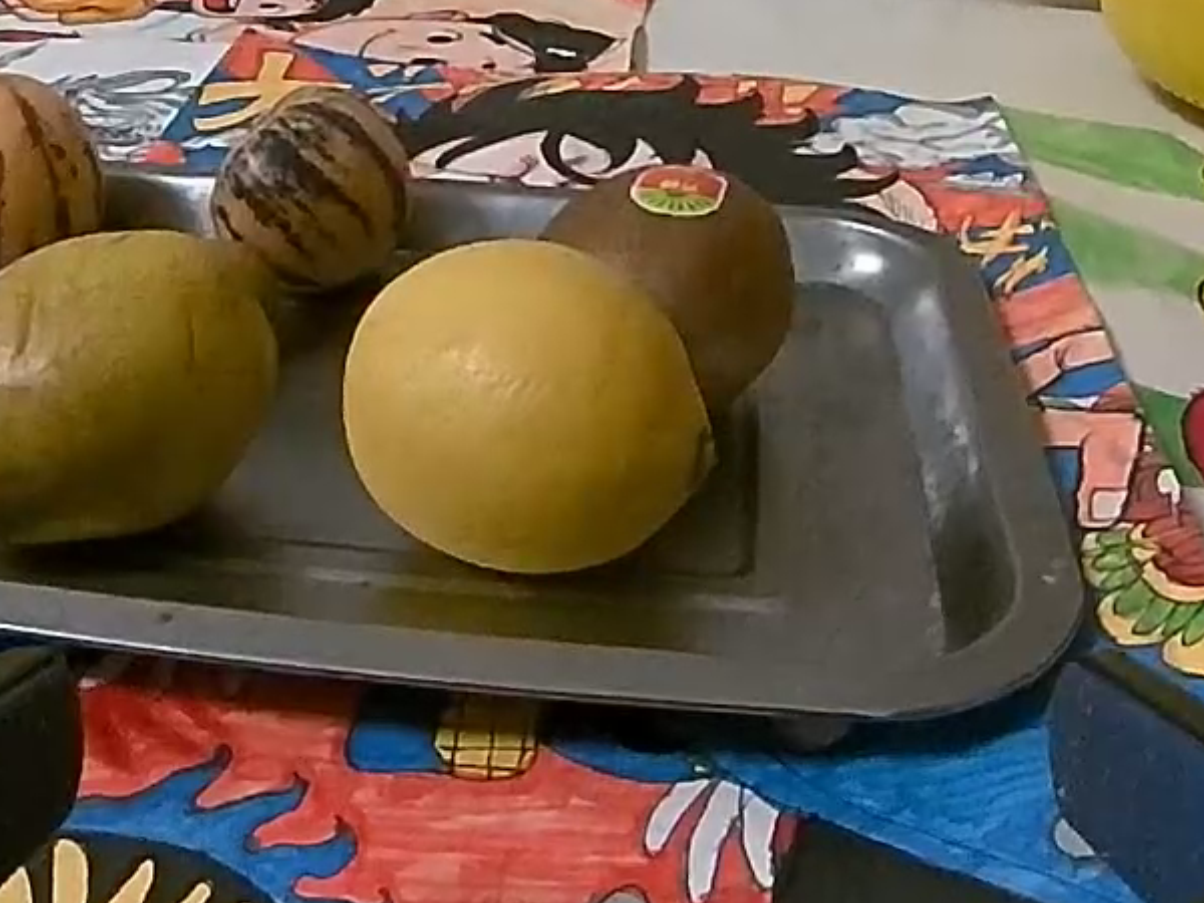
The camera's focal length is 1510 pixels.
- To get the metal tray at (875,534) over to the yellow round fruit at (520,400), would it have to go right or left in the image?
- left
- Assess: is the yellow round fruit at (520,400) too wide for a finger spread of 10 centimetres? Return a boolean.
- false
